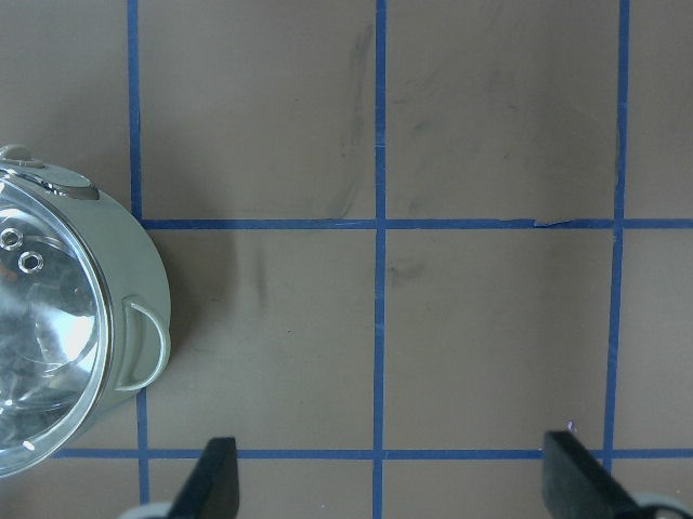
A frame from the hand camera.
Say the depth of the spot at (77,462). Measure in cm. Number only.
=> 52.1
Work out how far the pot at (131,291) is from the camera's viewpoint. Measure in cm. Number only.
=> 40.5
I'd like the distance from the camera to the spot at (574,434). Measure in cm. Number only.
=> 51.6
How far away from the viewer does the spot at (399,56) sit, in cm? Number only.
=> 48.8
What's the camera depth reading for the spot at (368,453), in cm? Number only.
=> 51.9
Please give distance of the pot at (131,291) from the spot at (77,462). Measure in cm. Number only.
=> 24.6
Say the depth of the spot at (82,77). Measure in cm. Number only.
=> 49.1
